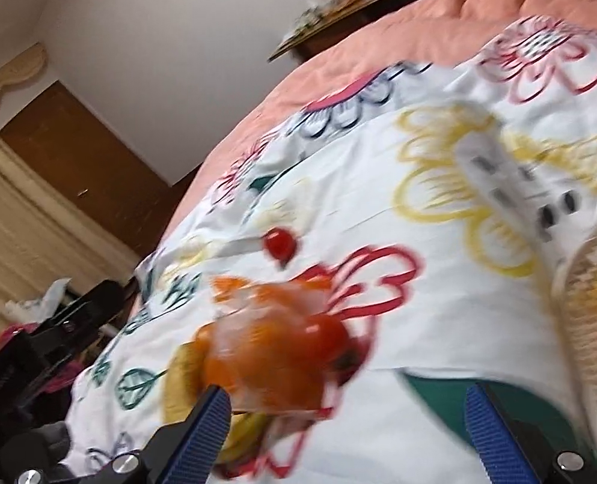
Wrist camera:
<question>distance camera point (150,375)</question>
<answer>12 in.</answer>
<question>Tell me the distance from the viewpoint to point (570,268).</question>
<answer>7 in.</answer>
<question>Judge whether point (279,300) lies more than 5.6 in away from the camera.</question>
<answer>Yes.</answer>
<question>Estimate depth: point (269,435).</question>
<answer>8 in.</answer>
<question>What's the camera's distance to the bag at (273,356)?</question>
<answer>7 in.</answer>
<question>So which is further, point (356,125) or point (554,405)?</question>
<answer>Point (356,125).</answer>
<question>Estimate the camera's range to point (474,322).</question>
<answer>6 in.</answer>
